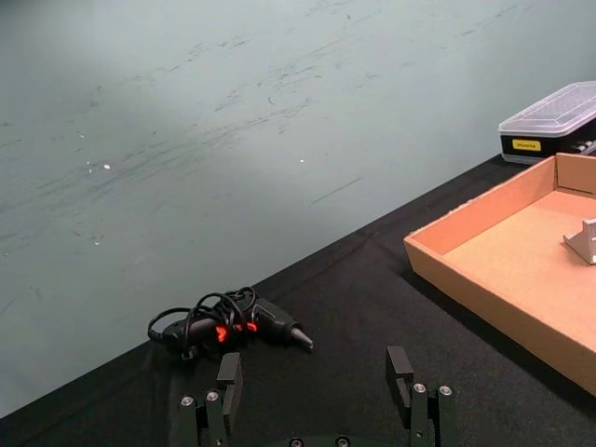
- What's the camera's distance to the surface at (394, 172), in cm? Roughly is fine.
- 78 centimetres
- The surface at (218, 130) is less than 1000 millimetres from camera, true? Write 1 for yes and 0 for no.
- 1
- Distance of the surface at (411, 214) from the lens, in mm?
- 458 millimetres
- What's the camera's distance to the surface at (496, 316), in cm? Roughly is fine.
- 26 centimetres
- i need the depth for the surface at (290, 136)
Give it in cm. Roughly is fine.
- 69 centimetres
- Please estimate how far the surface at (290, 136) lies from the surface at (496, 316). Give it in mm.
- 508 millimetres
